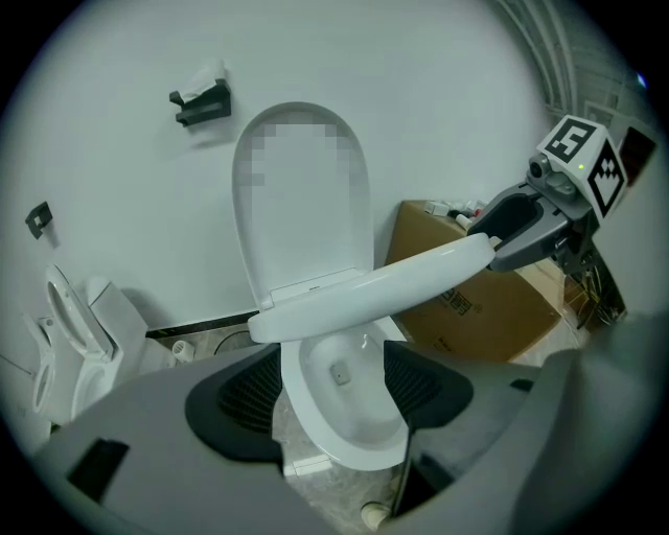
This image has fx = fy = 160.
So which is further, the point at (436, 333) or the point at (249, 256)?
Options: the point at (436, 333) | the point at (249, 256)
the point at (436, 333)
Which one is less deep in the scene, the point at (305, 414) or the point at (414, 198)?
Options: the point at (414, 198) | the point at (305, 414)
the point at (305, 414)
Report the depth value at the point at (297, 252).
Options: 1.06 metres | 0.47 metres | 0.70 metres | 1.59 metres
0.47 metres
Determine the distance from the point at (414, 198) to the point at (436, 333).
Options: 0.33 metres | 0.73 metres
0.73 metres
